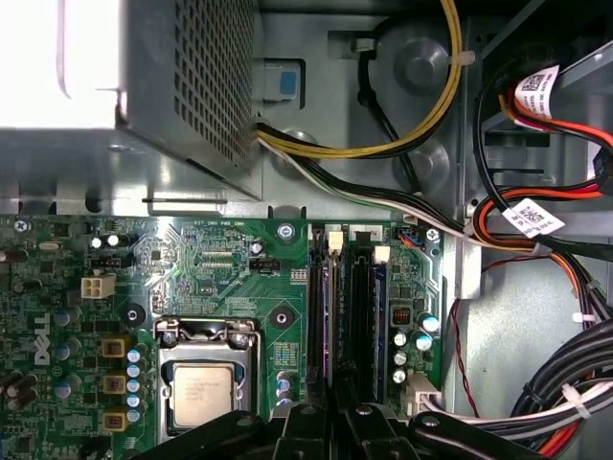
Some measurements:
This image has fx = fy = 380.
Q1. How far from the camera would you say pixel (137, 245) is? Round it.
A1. approximately 0.19 metres

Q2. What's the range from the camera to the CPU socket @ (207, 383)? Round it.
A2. approximately 0.18 metres

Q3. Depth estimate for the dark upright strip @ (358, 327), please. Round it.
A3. approximately 0.18 metres

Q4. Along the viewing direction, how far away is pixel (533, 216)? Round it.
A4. approximately 0.12 metres

